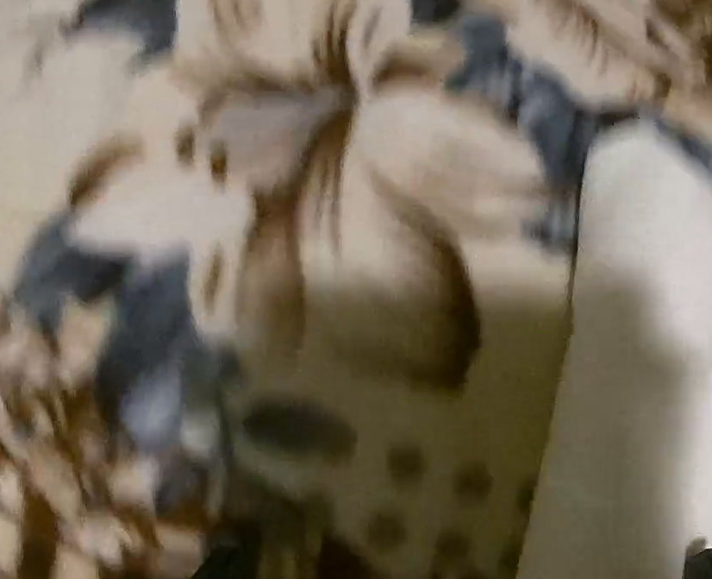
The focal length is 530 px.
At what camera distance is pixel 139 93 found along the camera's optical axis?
159 mm

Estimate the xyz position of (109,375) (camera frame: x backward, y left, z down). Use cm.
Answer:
(-13.2, 6.9, 2.0)

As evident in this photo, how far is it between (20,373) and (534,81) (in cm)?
18.9

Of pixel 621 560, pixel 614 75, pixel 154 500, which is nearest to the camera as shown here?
pixel 621 560

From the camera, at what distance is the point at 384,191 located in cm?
15.2

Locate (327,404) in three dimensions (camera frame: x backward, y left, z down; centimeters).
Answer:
(-13.4, 0.8, 2.9)

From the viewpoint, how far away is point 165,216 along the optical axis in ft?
0.48

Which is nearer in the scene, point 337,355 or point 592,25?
point 337,355

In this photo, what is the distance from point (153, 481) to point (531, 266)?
12.2 cm

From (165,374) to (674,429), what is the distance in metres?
0.13

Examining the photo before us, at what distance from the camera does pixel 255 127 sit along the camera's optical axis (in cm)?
15.7

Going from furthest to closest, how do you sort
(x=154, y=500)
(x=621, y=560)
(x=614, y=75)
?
1. (x=614, y=75)
2. (x=154, y=500)
3. (x=621, y=560)

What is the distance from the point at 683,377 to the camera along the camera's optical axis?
111 millimetres

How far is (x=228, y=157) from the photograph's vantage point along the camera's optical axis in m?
0.15

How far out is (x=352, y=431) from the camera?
132mm

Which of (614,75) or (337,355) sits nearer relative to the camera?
(337,355)

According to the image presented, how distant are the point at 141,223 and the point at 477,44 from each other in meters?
0.13

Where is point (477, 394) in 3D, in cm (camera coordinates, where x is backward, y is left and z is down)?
(-13.6, -3.2, 2.8)

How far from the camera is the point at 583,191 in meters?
0.15

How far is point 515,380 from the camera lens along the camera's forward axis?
138mm

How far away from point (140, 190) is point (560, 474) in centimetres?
14.2

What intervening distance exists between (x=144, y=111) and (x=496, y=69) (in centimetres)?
11.8

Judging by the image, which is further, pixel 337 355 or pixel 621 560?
pixel 337 355
